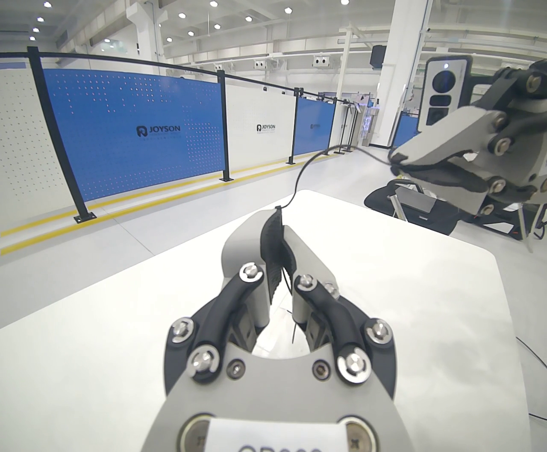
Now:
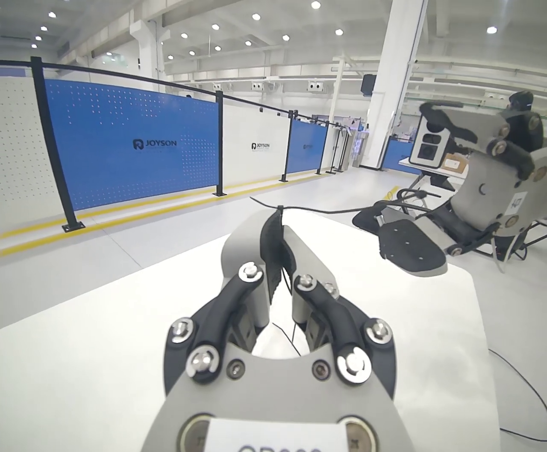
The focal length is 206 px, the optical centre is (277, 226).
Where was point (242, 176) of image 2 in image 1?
[248, 160]
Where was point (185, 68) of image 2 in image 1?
[184, 50]
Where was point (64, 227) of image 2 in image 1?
[76, 218]
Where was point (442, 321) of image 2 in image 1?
[461, 304]
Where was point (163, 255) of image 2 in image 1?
[173, 242]
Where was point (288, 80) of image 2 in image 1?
[292, 56]
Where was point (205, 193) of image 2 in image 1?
[212, 178]
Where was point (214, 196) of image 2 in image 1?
[221, 181]
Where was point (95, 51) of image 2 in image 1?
[93, 38]
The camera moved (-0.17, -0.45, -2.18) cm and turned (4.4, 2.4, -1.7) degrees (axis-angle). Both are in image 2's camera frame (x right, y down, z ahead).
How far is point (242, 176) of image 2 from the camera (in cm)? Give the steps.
Match in image 1: (248, 160)
Lens distortion: small
Corrected for the turn = (248, 160) rotated by (-4.4, -2.4, 1.7) degrees = (242, 176)
Parallax in x = 242 - 242 = 0 px, too small to triangulate
Depth ~ 287.7 cm
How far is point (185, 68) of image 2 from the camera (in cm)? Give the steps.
Match in image 1: (184, 50)
Lens distortion: too large to triangulate
Depth ~ 521.4 cm
